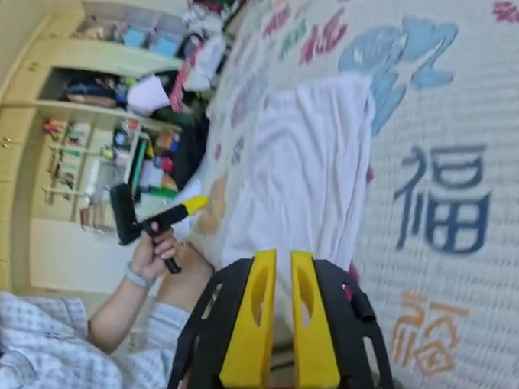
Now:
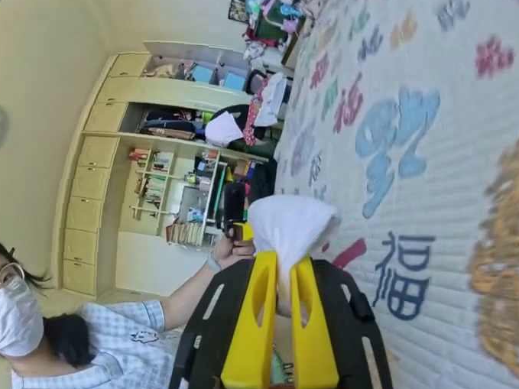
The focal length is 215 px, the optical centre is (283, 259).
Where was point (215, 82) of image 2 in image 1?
[146, 46]
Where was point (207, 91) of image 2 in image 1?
[135, 56]
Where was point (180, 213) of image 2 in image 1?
[95, 194]
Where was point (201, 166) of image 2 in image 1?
[120, 139]
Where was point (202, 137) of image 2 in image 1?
[123, 106]
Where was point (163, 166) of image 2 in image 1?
[78, 140]
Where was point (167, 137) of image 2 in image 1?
[86, 105]
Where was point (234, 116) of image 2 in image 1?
[161, 81]
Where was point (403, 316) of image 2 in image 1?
[459, 250]
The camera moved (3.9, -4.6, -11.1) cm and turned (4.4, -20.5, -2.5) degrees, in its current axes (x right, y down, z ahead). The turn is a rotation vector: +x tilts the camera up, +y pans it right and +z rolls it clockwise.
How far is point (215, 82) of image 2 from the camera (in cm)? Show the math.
Match in image 1: (146, 46)
Lens distortion: too large to triangulate
Depth ~ 216.6 cm
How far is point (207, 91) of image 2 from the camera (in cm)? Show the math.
Match in image 1: (135, 56)
Lens distortion: too large to triangulate
Depth ~ 194.8 cm
